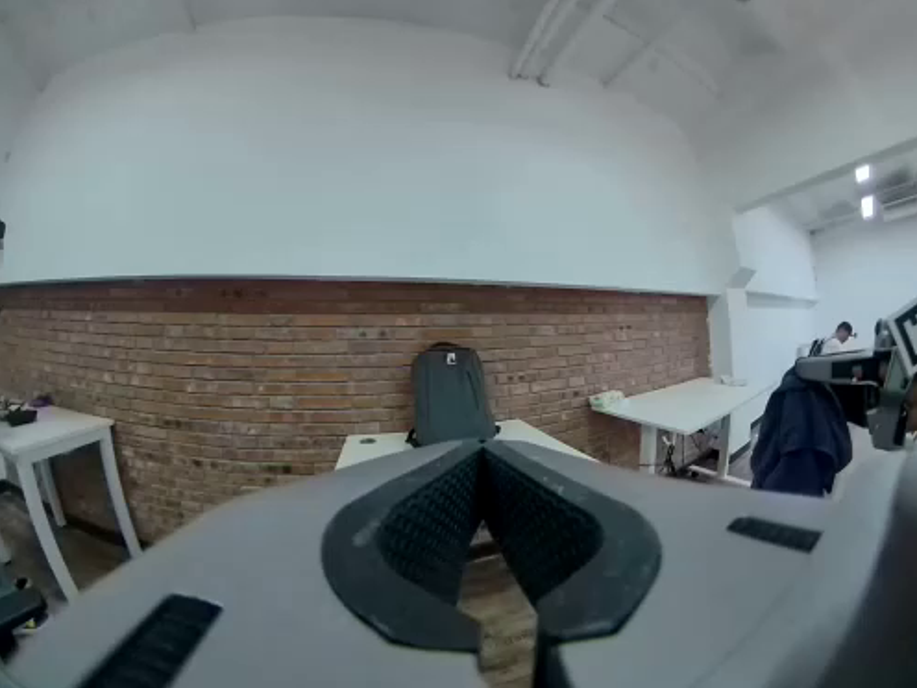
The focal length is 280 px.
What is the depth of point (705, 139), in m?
1.922
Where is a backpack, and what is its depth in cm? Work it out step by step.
Pixel: (452, 400)
Endpoints: (414, 395), (486, 388)
Size in the image = √((486 - 414)² + (395 - 388)²) = 72 px
Physical size ≈ 27.3 cm
Distance from the camera = focal length × physical size / size in the image = 280 × 27.3 / 72 = 106.2 cm
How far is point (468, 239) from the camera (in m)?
1.187
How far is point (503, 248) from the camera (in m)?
1.233
